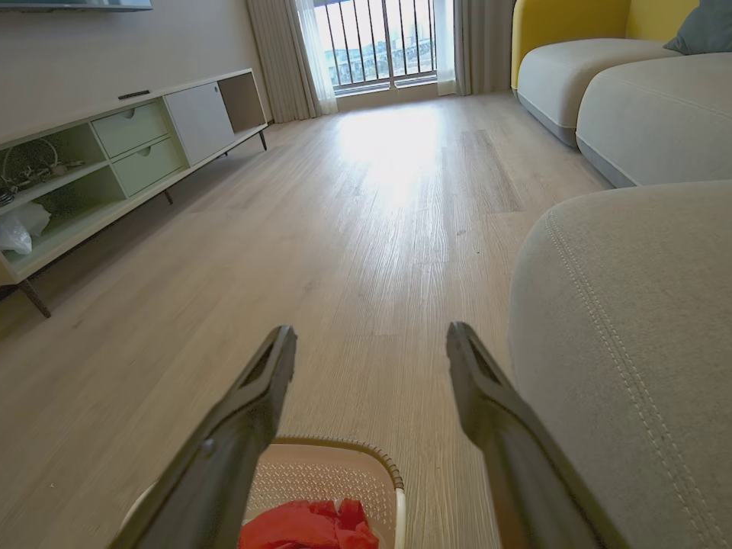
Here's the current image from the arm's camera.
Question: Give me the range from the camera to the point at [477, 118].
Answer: 231.3 cm

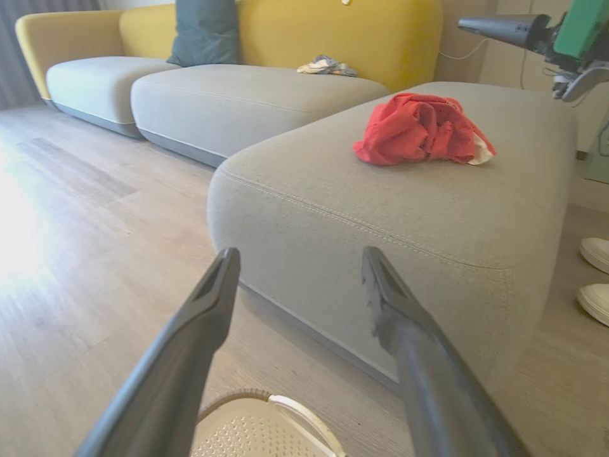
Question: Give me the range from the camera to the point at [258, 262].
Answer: 56.9 cm

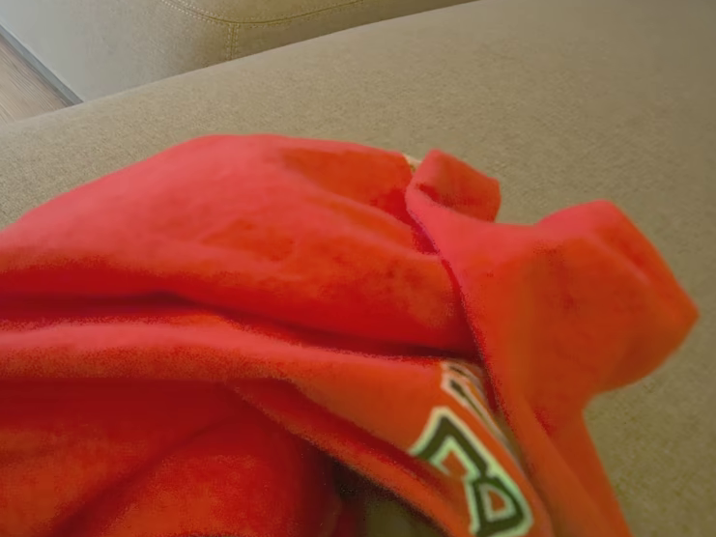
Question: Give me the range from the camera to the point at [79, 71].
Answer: 77.3 cm

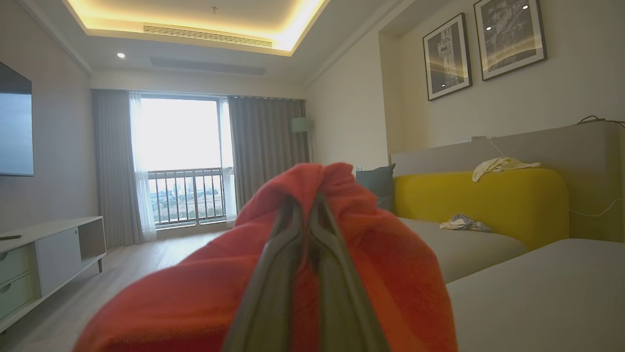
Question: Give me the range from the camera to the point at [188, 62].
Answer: 306.5 cm

